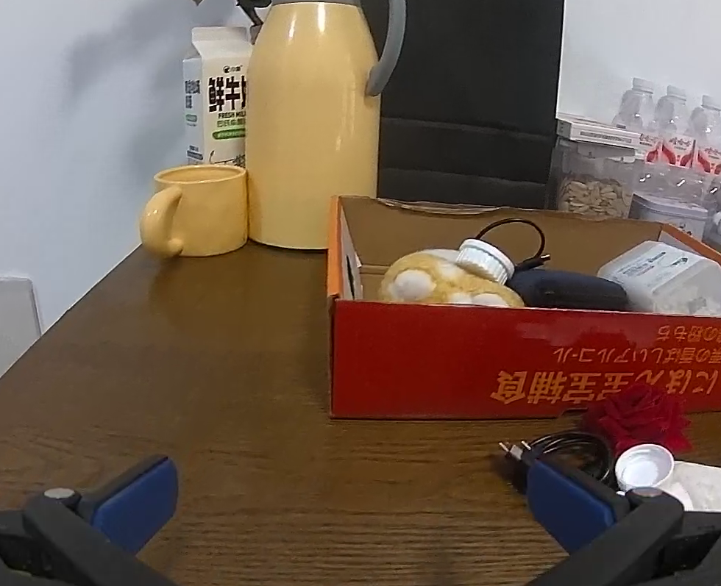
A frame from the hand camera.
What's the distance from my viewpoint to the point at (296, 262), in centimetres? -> 52 cm.
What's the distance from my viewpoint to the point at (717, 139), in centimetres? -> 69 cm.
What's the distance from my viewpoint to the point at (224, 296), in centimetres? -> 44 cm.
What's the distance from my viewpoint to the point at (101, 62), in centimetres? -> 72 cm.
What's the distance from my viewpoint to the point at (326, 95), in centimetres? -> 50 cm.
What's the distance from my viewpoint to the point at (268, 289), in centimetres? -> 46 cm.
